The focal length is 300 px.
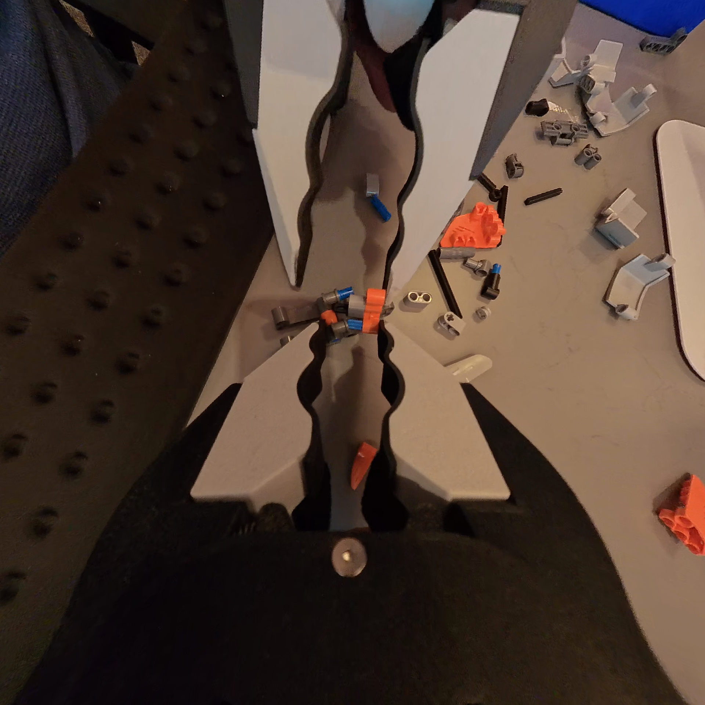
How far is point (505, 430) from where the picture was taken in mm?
78

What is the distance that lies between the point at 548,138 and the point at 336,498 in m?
0.295

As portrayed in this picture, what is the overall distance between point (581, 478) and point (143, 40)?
623mm

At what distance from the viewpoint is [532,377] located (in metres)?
0.183

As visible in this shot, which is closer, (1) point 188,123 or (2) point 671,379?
(1) point 188,123

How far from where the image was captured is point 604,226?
0.205 meters

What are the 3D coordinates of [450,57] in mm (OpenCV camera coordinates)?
(30, -89, 89)

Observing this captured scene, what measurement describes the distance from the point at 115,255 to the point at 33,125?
94mm

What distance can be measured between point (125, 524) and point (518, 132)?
308 millimetres

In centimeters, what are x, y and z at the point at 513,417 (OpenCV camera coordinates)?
(9.6, 3.9, 17.6)

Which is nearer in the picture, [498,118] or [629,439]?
[498,118]

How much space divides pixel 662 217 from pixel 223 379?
337 mm

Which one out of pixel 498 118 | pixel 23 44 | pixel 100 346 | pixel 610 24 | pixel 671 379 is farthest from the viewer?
pixel 610 24

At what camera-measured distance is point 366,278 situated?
0.585ft

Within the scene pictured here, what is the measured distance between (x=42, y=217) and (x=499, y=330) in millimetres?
244

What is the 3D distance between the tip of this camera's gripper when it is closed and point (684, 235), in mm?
272

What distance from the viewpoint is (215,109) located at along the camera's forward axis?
6.30 inches

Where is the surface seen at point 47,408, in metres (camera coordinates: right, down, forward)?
(-0.124, 0.023, 0.120)

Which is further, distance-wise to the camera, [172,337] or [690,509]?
[690,509]

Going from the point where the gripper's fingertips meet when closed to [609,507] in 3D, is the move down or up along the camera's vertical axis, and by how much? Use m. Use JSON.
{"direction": "down", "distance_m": 0.106}

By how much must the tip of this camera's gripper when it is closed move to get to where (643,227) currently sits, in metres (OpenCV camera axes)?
(0.220, -0.080, 0.071)

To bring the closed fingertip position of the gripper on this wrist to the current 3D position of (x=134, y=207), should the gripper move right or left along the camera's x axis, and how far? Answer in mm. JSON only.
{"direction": "left", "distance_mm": 106}

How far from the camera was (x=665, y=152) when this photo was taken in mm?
239

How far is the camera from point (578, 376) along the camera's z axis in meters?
0.188

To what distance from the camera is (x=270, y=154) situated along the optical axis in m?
0.110

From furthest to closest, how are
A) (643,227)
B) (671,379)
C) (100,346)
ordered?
(643,227), (671,379), (100,346)

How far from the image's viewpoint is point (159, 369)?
13.1 centimetres
